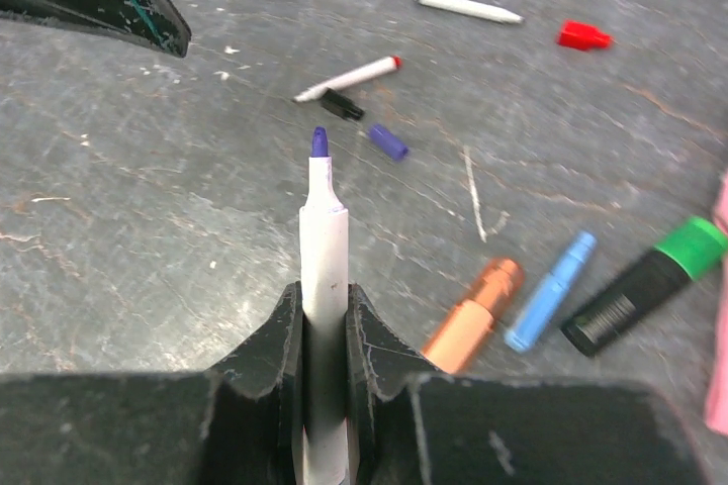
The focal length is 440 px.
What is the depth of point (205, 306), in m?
0.30
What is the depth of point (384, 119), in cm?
32.3
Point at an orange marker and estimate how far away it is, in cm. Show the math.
Location: (452, 346)
Endpoints: (460, 302), (492, 326)
Apparent span = √((492 - 460)² + (326 - 302)²) = 40 px
Real span ≈ 2.3 cm
Depth = focal length · real span / apparent span = 440 · 2.3 / 40 = 25.3 cm
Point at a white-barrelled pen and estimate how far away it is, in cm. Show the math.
Location: (324, 214)
Endpoints: (302, 306), (346, 306)
Apparent span = 346 - 302 = 44 px
Real span ≈ 1.1 cm
Depth = focal length · real span / apparent span = 440 · 1.1 / 44 = 11.0 cm
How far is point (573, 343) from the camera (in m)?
0.26
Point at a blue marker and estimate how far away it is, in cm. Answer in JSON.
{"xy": [547, 297], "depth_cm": 25.1}
